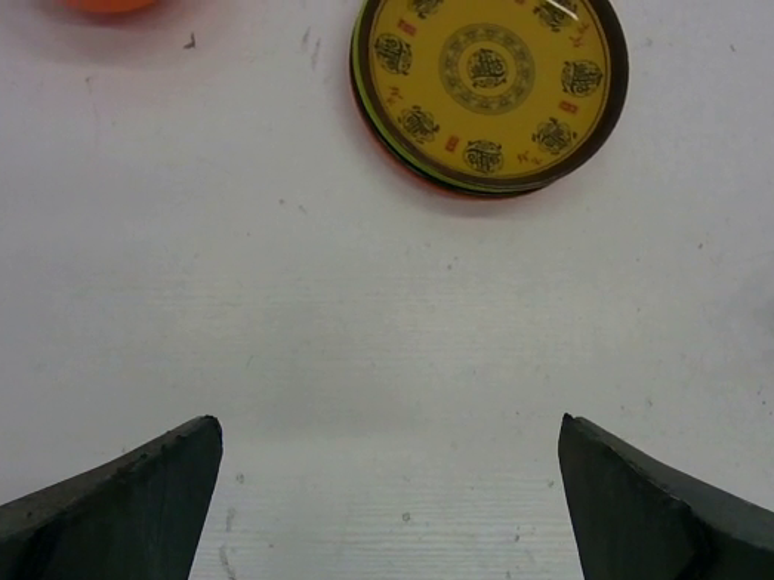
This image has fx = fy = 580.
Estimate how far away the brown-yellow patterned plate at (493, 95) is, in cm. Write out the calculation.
Physical size: about 14.8 cm
Edge pixels: (360, 96), (623, 96)
Size in the image = 623 - 360 = 263 px
Distance from the camera = focal length * physical size / size in the image = 580 * 14.8 / 263 = 32.6 cm
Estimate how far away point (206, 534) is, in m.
0.30
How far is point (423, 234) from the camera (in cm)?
33.5
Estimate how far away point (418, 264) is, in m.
0.33
